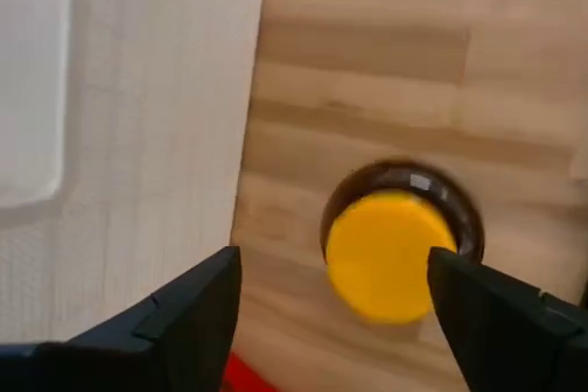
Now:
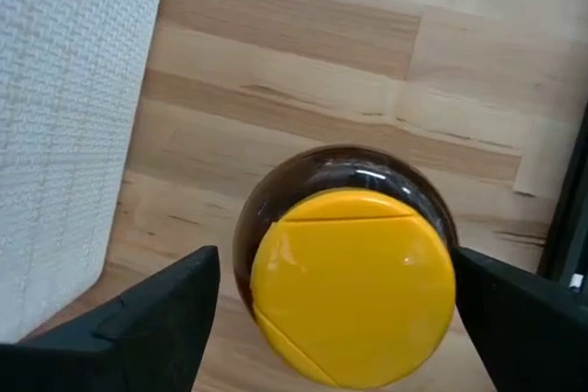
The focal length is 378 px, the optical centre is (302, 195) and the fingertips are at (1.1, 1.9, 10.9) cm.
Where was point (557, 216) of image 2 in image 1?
out of view
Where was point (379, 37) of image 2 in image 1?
[434, 52]
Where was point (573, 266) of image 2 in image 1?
out of view
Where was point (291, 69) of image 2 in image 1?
[361, 87]
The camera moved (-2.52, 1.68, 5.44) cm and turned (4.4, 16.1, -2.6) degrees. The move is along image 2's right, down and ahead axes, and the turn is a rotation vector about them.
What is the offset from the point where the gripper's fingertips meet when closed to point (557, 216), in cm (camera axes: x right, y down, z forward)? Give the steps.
Match in image 1: out of view, so can't triangulate
Estimated depth ≈ 20.7 cm
Right of the camera = (x - centre x) * depth / focal length = (557 - 302) * 20.7 / 378 = 14.0 cm
Down from the camera = (y - centre y) * depth / focal length = (216 - 195) * 20.7 / 378 = 1.1 cm
From the fingertips = (right, down, depth) - fingertips = (14.0, 1.1, 20.7) - (1.1, 1.9, 10.9) = (12.9, -0.8, 9.8) cm
Between the fingers? no
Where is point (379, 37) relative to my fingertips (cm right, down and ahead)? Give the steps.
Match in image 1: (434, 52)
Lens distortion: small
With the camera's turn undone = (434, 52) rotated by (-4.4, -16.1, 2.6) degrees = (326, 95)
Parallax in y = 95 - 37 = 58 px
Pixels from centre = 95 - 195 = -100 px
Depth = (focal length * move down - pixels from centre * move ahead) / parallax = (378 * 1.68 - (-100) * 5.44) / 58 = (635.04 - (-544)) / 58 = 1179.04 / 58 = 20.3 cm
Right of the camera = (x - centre x) * depth / focal length = (379 - 302) * 20.3 / 378 = 4.1 cm
Down from the camera = (y - centre y) * depth / focal length = (37 - 195) * 20.3 / 378 = -8.5 cm
From the fingertips = (right, down, depth) - fingertips = (4.1, -8.5, 20.3) - (1.1, 1.9, 10.9) = (3.0, -10.4, 9.4) cm
Between the fingers? no
